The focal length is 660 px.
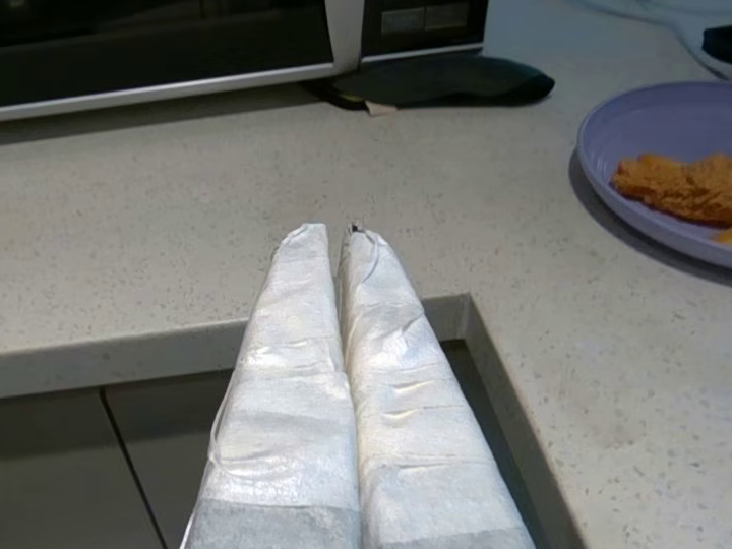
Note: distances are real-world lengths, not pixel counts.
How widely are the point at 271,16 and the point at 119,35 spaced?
0.358 feet

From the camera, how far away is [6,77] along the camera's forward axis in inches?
17.13

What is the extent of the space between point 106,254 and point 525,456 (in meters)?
0.262

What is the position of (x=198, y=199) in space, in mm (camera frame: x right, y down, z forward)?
(-114, -50, 430)

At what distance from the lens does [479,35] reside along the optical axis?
527mm

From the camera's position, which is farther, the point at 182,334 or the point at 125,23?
the point at 125,23

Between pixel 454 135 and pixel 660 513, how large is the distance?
0.960 ft

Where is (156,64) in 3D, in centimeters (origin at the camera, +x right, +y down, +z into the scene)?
(-15.4, -15.4, 46.2)

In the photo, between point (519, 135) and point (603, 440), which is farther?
point (519, 135)

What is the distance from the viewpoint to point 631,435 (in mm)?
310

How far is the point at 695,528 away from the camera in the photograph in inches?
11.01

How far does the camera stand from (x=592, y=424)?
0.314 m

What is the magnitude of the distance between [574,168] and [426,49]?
15.2 cm

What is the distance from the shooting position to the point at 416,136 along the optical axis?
0.492m

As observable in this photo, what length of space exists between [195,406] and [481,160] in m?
0.255

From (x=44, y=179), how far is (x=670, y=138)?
0.433 m

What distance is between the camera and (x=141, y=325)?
0.344 metres

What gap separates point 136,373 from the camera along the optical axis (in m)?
0.359

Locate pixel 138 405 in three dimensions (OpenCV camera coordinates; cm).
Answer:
(-14.3, 8.2, 39.3)

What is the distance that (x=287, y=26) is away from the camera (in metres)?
0.473

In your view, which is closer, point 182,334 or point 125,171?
point 182,334
